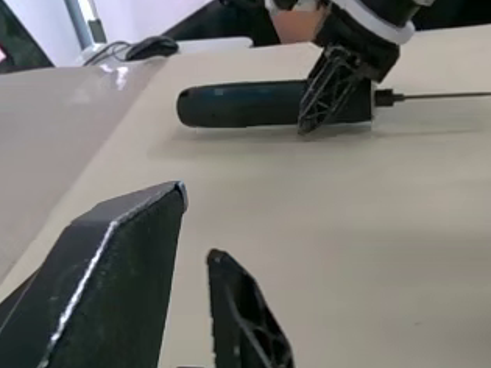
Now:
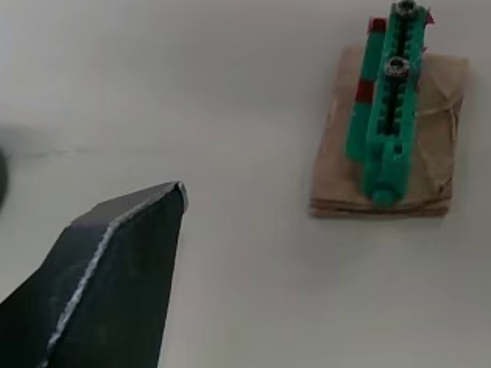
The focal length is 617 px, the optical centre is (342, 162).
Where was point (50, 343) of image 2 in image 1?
on the gripper
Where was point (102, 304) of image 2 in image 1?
on the gripper
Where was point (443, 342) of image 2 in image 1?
out of view
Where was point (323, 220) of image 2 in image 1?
out of view
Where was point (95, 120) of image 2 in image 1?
out of view
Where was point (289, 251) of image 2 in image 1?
out of view
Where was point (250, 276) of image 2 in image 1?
out of view
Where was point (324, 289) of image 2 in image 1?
out of view
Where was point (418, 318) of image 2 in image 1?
out of view
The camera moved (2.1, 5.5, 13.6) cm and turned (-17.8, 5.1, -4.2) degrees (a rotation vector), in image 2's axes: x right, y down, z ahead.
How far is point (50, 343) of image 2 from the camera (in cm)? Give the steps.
In image 1: it moves with the camera, so can't triangulate
Estimated depth ≈ 6.0 cm
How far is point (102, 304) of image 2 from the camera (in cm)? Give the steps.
In image 1: it moves with the camera, so can't triangulate
Estimated depth ≈ 6.9 cm
